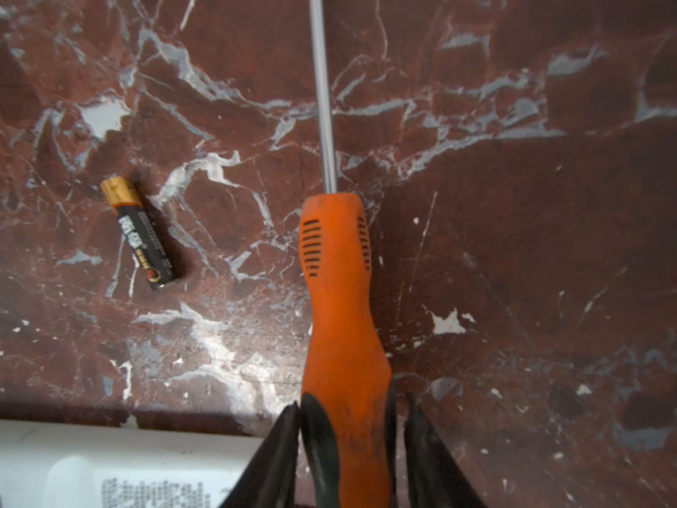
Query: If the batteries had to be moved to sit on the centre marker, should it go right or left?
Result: right
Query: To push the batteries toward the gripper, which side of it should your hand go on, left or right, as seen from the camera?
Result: left
